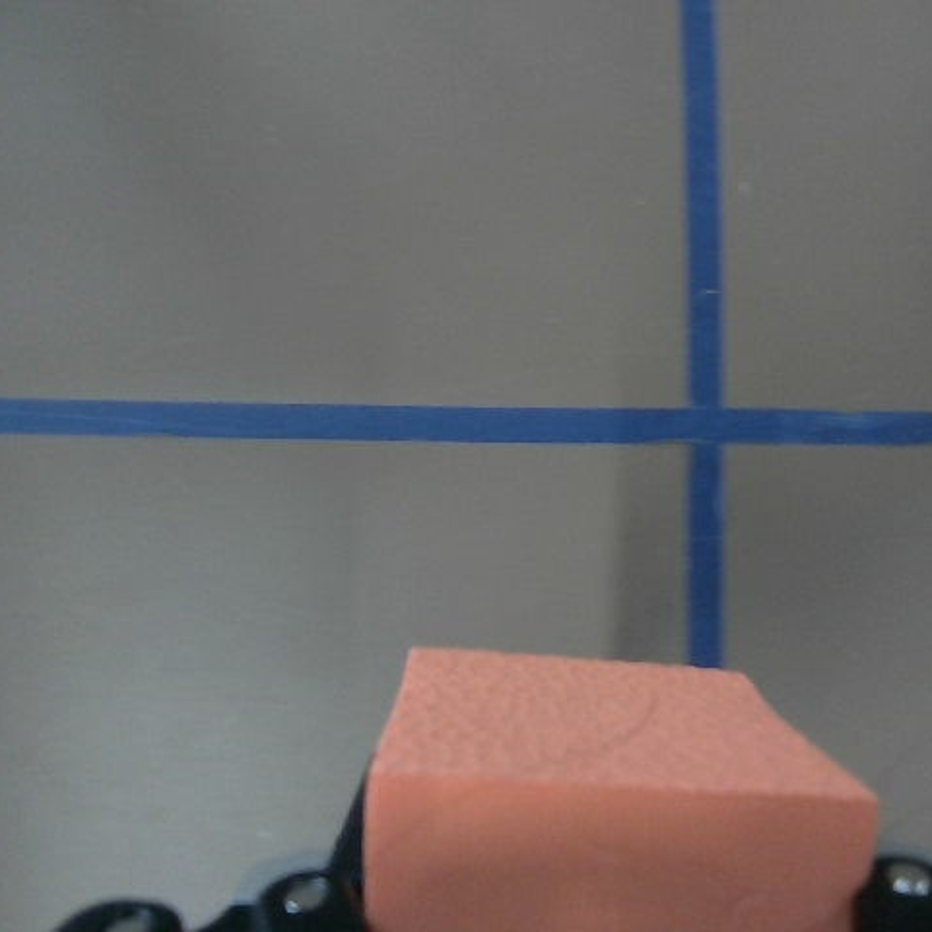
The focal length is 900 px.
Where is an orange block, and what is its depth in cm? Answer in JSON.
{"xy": [554, 795], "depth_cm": 10.5}
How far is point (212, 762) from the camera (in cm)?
25.1
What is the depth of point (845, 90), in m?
0.252
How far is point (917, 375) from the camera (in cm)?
25.0
